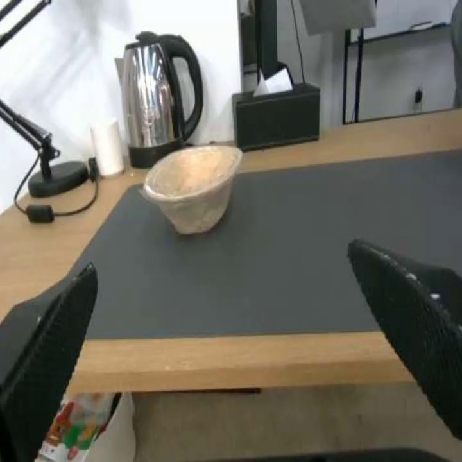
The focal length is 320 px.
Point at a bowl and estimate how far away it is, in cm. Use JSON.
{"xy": [183, 174], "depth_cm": 56.0}
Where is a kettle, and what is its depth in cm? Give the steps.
Pixel: (160, 130)
Opposite edges: (122, 101), (203, 95)
Size in pixels = sqrt((203 - 122)**2 + (101 - 95)**2) = 81 px
True size ~ 20.1 cm
Depth = focal length * true size / size in pixels = 320 * 20.1 / 81 = 79.4 cm
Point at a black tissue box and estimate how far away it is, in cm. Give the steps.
Pixel: (277, 119)
Opposite edges: (233, 123), (319, 110)
Size in pixels = sqrt((319 - 233)**2 + (123 - 110)**2) = 87 px
True size ~ 20.7 cm
Depth = focal length * true size / size in pixels = 320 * 20.7 / 87 = 76.1 cm
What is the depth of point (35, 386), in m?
0.081
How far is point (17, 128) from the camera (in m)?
0.722
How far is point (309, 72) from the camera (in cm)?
269.6
